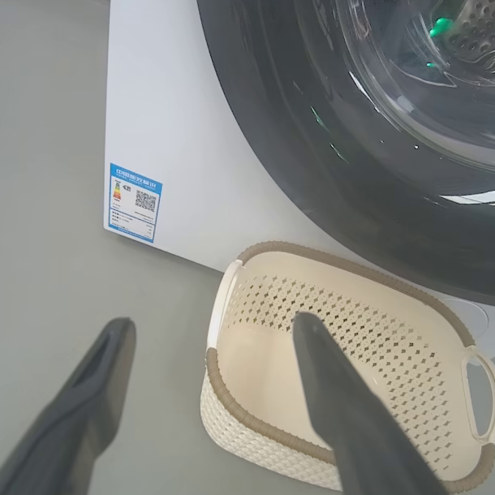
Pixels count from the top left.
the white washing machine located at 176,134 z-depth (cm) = 39.1
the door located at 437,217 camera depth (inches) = 13.2
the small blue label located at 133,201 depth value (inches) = 18.6
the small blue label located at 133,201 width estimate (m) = 0.064
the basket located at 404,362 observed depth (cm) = 47.3
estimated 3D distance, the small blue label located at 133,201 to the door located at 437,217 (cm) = 32.1
